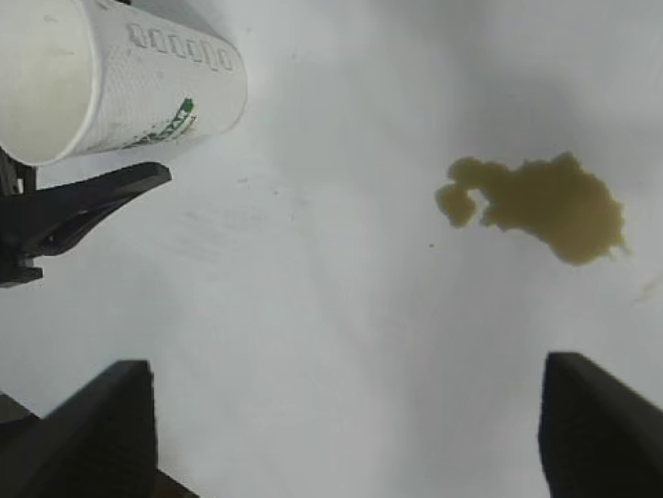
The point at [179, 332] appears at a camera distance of 17.0 inches.
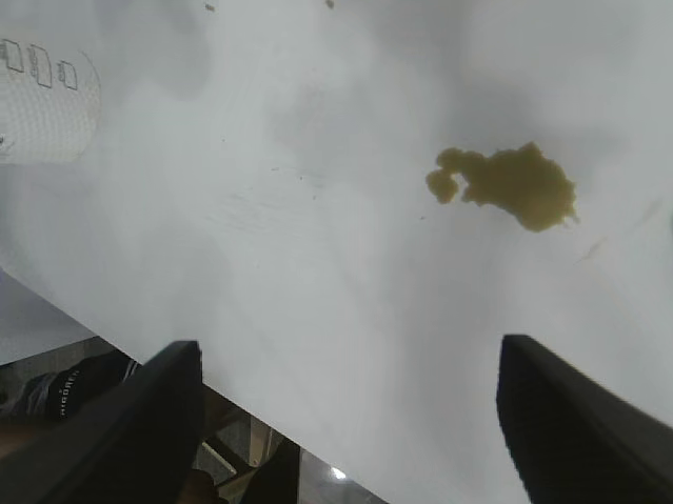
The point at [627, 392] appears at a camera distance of 10.5 inches.
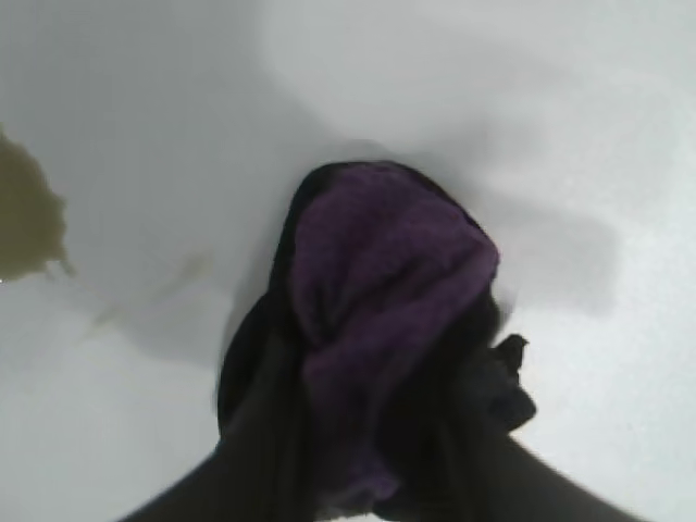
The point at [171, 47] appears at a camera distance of 4.8 inches.
